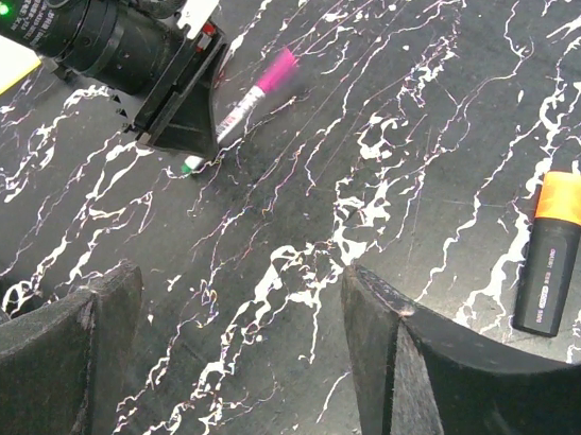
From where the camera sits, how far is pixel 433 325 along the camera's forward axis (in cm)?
9.3

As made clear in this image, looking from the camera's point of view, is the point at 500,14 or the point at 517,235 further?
the point at 500,14

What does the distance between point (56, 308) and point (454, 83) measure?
0.356 m

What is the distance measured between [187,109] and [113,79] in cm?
6.5

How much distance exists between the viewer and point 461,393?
64 millimetres

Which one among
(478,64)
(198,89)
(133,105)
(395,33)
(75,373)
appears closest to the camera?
(75,373)

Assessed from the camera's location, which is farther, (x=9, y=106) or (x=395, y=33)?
(x=9, y=106)

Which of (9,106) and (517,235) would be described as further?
(9,106)

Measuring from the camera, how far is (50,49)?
0.264 meters

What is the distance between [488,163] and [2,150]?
503mm

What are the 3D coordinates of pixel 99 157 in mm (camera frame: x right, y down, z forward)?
(-196, -61, 459)

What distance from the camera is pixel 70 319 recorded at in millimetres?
93

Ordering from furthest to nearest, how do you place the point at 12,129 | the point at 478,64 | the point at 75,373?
the point at 12,129
the point at 478,64
the point at 75,373

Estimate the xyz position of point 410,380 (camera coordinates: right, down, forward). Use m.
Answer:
(0.022, 0.029, 0.084)

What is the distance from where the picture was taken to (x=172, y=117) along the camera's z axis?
0.344m

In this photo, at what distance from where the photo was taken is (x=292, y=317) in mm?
343

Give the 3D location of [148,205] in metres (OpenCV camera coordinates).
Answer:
(-0.132, -0.011, 0.419)

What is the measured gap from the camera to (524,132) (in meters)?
0.347

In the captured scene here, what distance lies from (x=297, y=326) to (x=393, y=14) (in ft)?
0.944

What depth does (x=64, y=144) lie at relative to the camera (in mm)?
480

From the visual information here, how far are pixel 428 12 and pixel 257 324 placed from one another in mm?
305

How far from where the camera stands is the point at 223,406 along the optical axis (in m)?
0.333

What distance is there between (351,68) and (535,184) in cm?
17.9
